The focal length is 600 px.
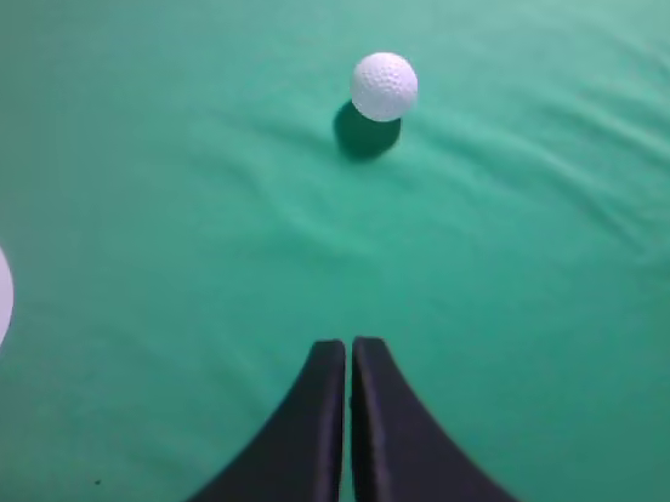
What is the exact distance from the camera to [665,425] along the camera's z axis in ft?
1.03

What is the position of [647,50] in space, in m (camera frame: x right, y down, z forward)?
(0.216, -0.139, 0.410)

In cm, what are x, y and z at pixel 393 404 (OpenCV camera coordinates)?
(0.9, 2.3, 9.2)

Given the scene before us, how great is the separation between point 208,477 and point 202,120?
7.81 inches

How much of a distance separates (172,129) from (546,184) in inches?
8.94

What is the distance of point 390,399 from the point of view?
0.09 m

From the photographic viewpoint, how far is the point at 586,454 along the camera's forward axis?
0.30 m

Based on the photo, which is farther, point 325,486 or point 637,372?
point 637,372

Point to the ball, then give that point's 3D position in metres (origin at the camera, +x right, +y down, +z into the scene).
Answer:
(385, 85), at (0.028, -0.092, 0.330)

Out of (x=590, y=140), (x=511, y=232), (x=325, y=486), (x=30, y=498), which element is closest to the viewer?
(x=325, y=486)

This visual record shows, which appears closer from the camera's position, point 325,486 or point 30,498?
point 325,486

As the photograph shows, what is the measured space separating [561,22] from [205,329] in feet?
1.05

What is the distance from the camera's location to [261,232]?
33.3 centimetres

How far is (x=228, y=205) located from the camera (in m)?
0.34

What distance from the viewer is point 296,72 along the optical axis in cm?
37.7

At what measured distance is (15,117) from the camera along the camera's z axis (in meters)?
0.35

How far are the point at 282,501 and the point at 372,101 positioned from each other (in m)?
0.29

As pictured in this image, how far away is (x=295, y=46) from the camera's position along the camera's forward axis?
38.5 cm
